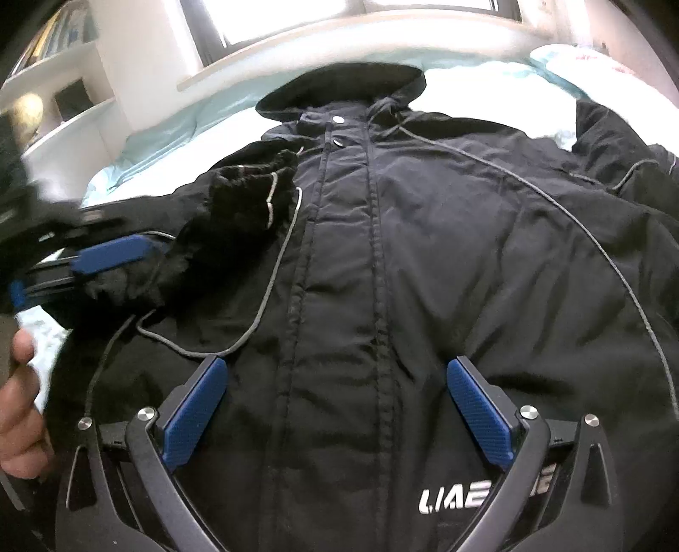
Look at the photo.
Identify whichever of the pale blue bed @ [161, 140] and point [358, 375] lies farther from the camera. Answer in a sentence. Of the two, the pale blue bed @ [161, 140] and point [358, 375], the farther is the pale blue bed @ [161, 140].
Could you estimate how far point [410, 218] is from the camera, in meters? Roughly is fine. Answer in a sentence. From the lens, point [410, 218] is about 0.15 meters away.
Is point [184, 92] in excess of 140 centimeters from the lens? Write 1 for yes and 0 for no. 0
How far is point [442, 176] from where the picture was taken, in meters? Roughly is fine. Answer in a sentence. Relative to the camera, point [442, 176] sits at a depth of 0.17 meters.
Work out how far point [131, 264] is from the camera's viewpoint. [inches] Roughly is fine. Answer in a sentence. In camera coordinates, point [131, 264] has a depth of 6 inches.
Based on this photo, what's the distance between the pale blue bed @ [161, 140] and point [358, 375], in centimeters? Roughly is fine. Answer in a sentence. The actual distance between the pale blue bed @ [161, 140] and point [358, 375] is close to 96 centimeters.
